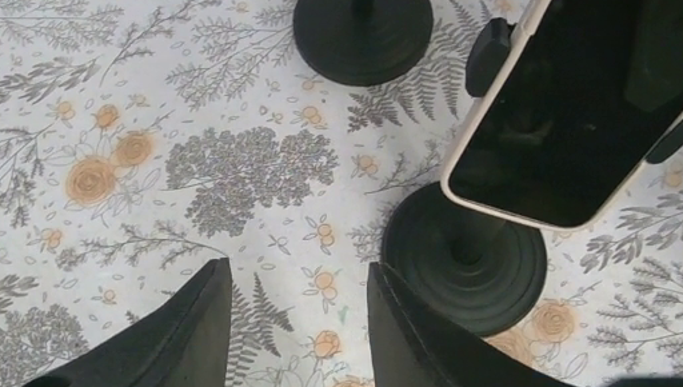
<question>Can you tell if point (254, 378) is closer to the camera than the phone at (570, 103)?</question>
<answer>no</answer>
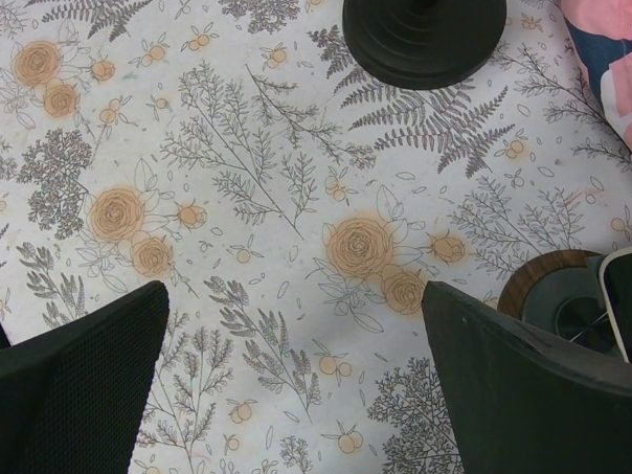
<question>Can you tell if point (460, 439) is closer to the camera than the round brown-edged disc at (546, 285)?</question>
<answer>yes</answer>
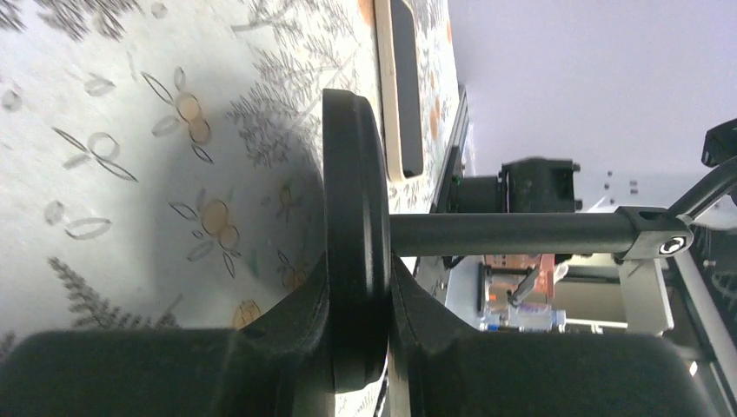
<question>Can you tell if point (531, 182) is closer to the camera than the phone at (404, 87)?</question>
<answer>no</answer>
